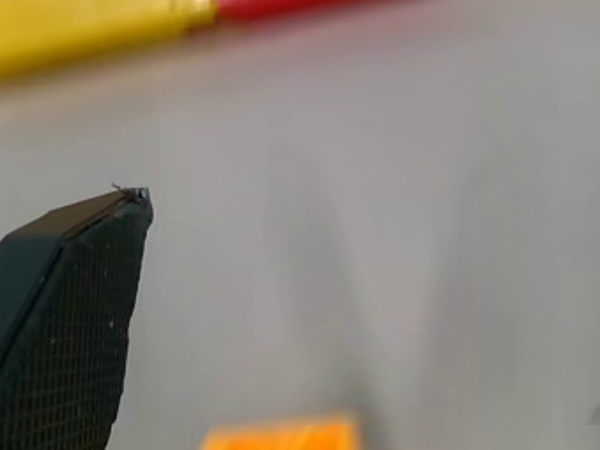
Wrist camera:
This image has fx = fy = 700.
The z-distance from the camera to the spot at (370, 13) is 31.0 centimetres.
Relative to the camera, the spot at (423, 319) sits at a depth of 19.9 centimetres.
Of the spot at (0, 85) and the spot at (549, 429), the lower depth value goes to the spot at (549, 429).
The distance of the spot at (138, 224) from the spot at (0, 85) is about 21.5 centimetres.
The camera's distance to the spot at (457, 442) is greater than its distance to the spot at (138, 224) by 7.3 centimetres.
